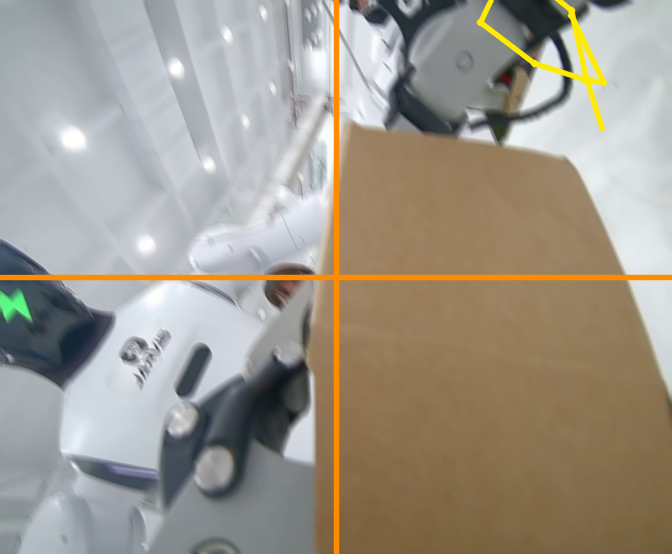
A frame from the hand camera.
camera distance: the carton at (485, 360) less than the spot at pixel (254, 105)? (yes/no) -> yes
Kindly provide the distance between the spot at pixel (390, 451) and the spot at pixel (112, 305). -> about 5.08 metres
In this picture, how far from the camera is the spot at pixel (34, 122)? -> about 2.78 metres
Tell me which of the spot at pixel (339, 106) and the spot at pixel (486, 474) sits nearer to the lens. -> the spot at pixel (486, 474)
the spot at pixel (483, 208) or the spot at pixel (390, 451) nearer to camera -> the spot at pixel (390, 451)
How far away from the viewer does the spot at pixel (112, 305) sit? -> about 3.91 metres
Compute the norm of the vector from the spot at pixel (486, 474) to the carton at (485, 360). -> about 0.02 metres
